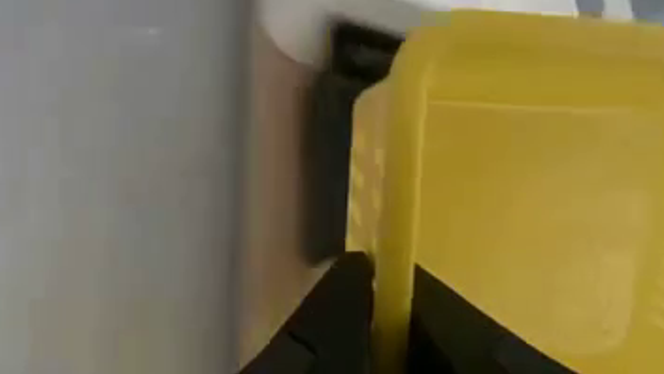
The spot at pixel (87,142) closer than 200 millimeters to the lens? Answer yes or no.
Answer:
No.
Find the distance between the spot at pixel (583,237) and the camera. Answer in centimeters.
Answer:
Approx. 17.6 centimeters.
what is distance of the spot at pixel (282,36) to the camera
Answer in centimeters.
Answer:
Approx. 31.3 centimeters.
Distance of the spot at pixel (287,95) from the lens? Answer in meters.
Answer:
Approx. 0.307 meters.
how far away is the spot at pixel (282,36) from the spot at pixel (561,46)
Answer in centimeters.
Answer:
Approx. 23.9 centimeters.
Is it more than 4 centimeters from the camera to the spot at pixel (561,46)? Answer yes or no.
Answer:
Yes.
